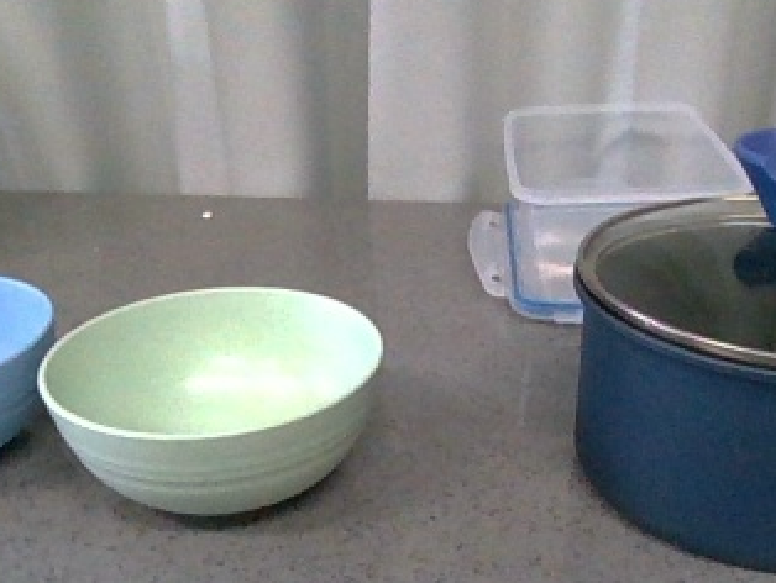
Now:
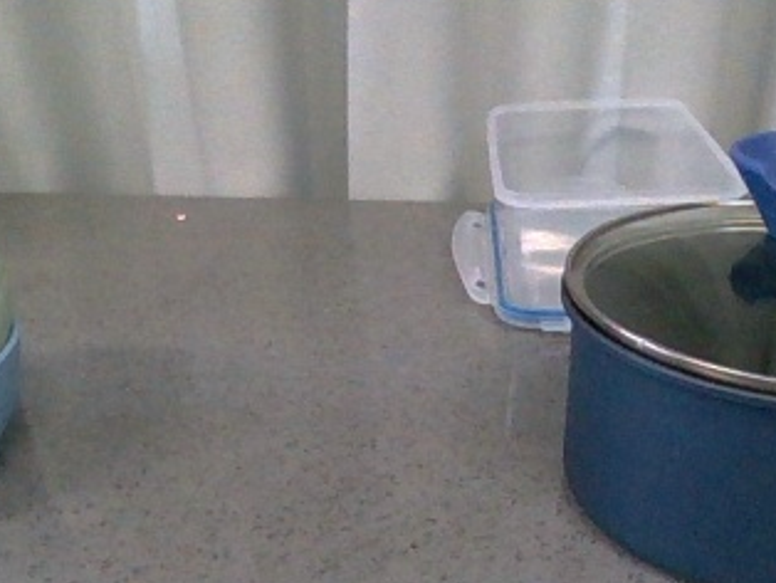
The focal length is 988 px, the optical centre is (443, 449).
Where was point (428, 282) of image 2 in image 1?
[445, 278]
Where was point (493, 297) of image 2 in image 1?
[507, 290]
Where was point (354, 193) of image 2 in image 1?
[374, 194]
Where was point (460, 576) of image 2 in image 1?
[477, 545]
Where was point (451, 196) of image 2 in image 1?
[467, 196]
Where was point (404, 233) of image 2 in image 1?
[421, 232]
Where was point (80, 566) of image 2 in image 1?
[118, 533]
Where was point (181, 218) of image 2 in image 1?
[207, 216]
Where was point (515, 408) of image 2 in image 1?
[528, 394]
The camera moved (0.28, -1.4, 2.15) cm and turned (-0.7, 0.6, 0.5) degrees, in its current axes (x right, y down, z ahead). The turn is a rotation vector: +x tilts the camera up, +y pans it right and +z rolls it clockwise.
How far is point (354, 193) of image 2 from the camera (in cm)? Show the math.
In image 1: (374, 194)
Lens distortion: small
Without the rotation = (374, 194) rotated by (0.7, -0.6, -0.5) degrees = (361, 182)
Shift in y = 182 - 193 = -11 px
Pixels from centre = 182 - 449 = -267 px
Depth = (focal length * move down - pixels from centre * move ahead) / shift = (988 * (-1.4) - (-267) * 2.15) / (-11) = (-1383.2 - (-574.05)) / (-11) = -809.15 / (-11) = 73.6 cm
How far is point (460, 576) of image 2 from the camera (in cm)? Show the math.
In image 1: (477, 545)
Lens distortion: small
Without the rotation = (477, 545) rotated by (0.7, -0.6, -0.5) degrees = (467, 533)
Shift in y = 533 - 576 = -43 px
Pixels from centre = 533 - 449 = 84 px
Depth = (focal length * move down - pixels from centre * move ahead) / shift = (988 * (-1.4) - 84 * 2.15) / (-43) = (-1383.2 - 180.6) / (-43) = -1563.8 / (-43) = 36.4 cm
